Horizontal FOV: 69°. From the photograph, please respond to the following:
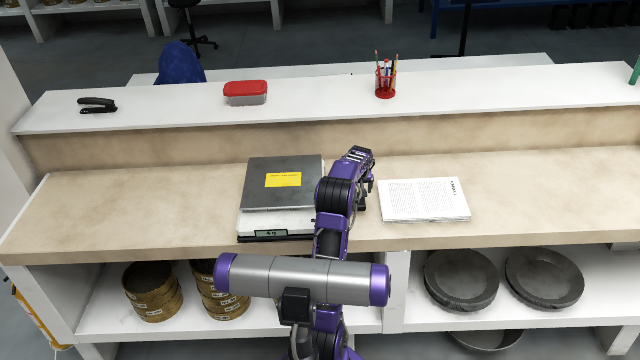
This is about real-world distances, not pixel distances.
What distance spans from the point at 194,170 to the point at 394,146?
81.7 centimetres

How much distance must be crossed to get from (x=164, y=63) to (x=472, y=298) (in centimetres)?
163.0

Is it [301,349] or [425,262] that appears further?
[425,262]

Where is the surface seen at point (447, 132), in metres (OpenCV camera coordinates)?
(0.500, -0.186, 1.840)

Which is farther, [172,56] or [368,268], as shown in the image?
[172,56]

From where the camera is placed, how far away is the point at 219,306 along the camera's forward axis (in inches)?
74.76

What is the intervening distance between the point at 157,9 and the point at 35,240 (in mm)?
4182

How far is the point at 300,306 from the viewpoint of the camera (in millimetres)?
772

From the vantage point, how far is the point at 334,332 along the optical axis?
1120 millimetres

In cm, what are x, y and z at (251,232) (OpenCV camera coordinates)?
(-22.6, 17.3, 154.7)

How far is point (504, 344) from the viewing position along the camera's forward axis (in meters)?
2.183

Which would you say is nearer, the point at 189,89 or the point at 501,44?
the point at 189,89

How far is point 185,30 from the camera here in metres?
5.496

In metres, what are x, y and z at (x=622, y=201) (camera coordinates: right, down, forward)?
(1.058, 0.075, 1.642)

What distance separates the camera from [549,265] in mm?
2047

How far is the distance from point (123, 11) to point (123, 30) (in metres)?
0.401

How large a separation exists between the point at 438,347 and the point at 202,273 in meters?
1.190

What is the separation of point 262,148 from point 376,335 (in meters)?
1.116

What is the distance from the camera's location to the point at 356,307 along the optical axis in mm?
1979

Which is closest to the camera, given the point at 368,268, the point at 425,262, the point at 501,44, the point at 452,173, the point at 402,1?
the point at 368,268

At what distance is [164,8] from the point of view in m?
5.192

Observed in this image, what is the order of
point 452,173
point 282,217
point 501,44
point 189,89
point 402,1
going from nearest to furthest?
point 282,217 < point 452,173 < point 189,89 < point 501,44 < point 402,1

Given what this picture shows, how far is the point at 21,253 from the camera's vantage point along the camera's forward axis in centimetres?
161.7
